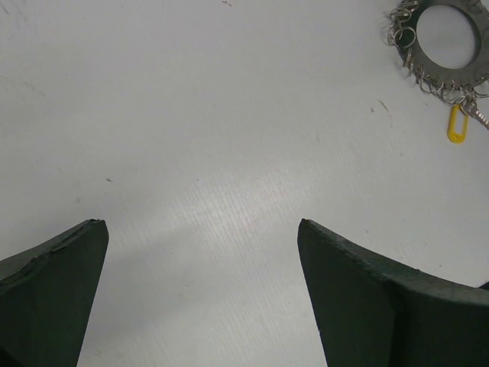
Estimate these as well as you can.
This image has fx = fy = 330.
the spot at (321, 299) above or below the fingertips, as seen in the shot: below
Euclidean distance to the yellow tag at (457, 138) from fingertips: 381 mm
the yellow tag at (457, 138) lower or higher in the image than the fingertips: higher
